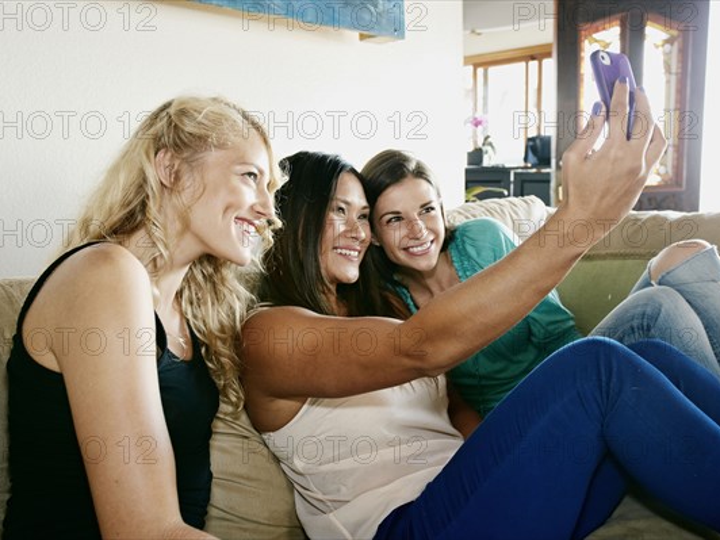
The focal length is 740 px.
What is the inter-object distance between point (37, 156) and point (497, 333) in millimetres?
967

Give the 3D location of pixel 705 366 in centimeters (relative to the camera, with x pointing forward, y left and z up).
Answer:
(146, -69, -19)

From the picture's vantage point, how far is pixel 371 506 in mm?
1269

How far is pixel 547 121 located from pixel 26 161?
6399 millimetres

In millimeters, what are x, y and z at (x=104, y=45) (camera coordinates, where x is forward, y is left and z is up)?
(1543, 526, 463)

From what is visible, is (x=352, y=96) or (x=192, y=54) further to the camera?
(x=352, y=96)

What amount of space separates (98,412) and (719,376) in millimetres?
1185

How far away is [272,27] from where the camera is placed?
1.90m

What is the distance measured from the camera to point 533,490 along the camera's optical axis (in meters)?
1.12

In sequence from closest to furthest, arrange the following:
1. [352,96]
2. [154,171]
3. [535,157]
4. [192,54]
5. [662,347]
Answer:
[154,171], [662,347], [192,54], [352,96], [535,157]

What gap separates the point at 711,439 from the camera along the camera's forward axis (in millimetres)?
1081

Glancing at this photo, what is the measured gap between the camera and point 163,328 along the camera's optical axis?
104 centimetres

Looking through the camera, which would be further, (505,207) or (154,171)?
(505,207)

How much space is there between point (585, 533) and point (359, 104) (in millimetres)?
1356

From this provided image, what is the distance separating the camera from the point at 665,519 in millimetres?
1304

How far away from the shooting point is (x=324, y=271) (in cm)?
149

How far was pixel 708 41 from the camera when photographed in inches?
165

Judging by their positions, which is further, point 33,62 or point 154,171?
point 33,62

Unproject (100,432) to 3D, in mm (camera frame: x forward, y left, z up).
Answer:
(877, 303, -190)

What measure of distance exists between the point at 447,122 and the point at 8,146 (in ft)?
4.91

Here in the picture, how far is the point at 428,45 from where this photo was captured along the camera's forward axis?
2.41 meters

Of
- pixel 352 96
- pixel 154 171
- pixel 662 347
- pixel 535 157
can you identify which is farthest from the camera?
pixel 535 157

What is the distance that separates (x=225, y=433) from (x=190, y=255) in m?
0.35
